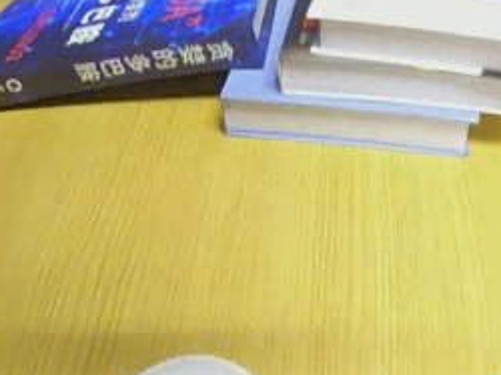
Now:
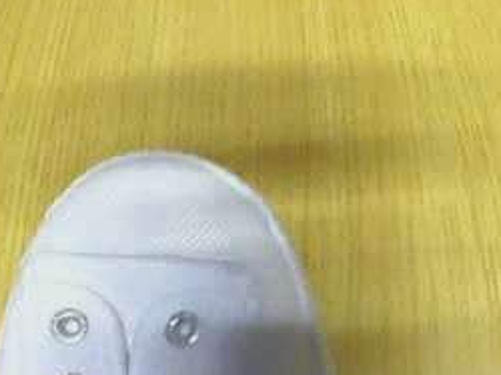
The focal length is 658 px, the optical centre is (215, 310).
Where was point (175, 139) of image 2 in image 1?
[493, 359]
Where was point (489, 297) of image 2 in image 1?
out of view
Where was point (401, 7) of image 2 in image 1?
out of view
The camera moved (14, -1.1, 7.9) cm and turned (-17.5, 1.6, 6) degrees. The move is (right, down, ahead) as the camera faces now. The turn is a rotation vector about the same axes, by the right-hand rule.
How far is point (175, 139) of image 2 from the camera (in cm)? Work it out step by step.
Match in image 1: (493, 359)
Lens distortion: too large to triangulate
Estimated depth ≈ 22.1 cm
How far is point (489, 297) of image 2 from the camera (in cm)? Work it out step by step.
Match in image 1: out of view, so can't triangulate
Estimated depth ≈ 18.7 cm
